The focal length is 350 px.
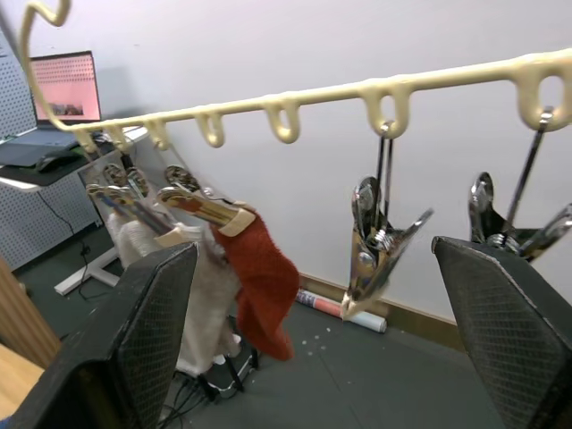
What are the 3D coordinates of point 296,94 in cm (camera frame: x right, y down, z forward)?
(0.3, -4.4, 12.8)

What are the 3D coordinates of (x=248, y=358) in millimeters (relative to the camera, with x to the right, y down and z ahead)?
(-117, 438, 1047)

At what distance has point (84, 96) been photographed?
108.5 cm

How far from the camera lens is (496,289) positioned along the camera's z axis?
2.95 inches

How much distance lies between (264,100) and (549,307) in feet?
0.355

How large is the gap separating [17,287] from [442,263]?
0.548m

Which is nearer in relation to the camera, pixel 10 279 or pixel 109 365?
pixel 109 365

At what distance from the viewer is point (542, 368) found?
0.202 ft

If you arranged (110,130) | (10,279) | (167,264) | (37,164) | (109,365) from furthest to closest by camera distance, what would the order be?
(37,164), (10,279), (110,130), (167,264), (109,365)

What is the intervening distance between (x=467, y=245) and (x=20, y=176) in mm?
1090

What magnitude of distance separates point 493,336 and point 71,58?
1.331 m

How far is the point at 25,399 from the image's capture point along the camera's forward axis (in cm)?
5.4

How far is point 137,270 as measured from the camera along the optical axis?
77 millimetres

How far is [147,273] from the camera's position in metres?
0.075

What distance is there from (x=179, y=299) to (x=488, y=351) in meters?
0.073

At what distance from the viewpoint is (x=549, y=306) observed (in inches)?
2.53

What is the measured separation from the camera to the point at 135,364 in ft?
0.212

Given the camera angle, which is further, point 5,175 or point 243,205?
point 5,175

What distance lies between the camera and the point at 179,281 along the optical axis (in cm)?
8.6

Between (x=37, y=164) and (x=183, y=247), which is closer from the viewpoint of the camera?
(x=183, y=247)

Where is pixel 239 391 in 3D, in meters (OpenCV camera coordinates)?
(-0.133, 0.501, 0.979)

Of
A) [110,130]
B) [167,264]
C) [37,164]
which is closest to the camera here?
[167,264]

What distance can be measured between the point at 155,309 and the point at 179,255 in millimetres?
19
